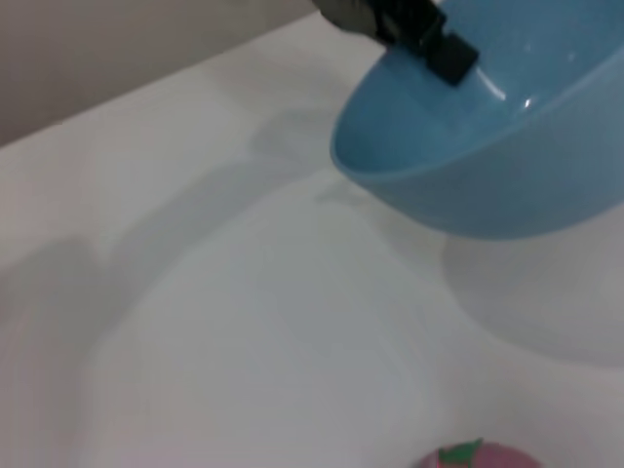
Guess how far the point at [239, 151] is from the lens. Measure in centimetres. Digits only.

49.8

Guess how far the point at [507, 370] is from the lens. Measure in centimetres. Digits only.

30.1

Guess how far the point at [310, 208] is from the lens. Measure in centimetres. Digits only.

42.9

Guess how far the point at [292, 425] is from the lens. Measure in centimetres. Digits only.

31.8

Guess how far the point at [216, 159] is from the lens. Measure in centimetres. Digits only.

50.0

